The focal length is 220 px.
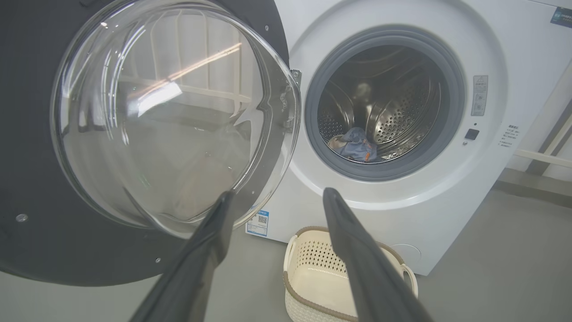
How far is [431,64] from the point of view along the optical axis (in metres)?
0.414

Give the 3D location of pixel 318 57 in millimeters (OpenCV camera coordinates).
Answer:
(65, -197, 434)

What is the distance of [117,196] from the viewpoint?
0.706ft

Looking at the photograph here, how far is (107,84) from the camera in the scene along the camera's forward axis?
0.177 m

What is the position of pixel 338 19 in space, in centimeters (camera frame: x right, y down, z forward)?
(9.7, -25.2, 39.8)

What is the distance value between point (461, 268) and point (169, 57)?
91.8 centimetres

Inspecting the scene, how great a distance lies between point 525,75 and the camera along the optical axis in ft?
1.202

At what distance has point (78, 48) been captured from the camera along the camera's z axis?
0.519 ft

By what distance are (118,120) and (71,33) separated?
7.1cm

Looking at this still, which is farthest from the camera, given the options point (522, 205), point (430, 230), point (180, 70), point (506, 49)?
point (522, 205)

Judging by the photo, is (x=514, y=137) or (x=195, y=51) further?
(x=514, y=137)

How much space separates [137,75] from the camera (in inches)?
7.56

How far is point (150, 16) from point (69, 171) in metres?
0.153

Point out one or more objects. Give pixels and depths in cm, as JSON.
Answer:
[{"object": "clothes", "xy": [355, 146], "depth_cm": 60.9}, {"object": "basket", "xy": [312, 277], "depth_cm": 58.1}]

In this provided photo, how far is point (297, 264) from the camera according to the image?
1.919 feet

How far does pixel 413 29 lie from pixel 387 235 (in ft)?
1.568

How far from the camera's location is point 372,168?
54.3cm

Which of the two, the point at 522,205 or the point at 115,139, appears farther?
the point at 522,205
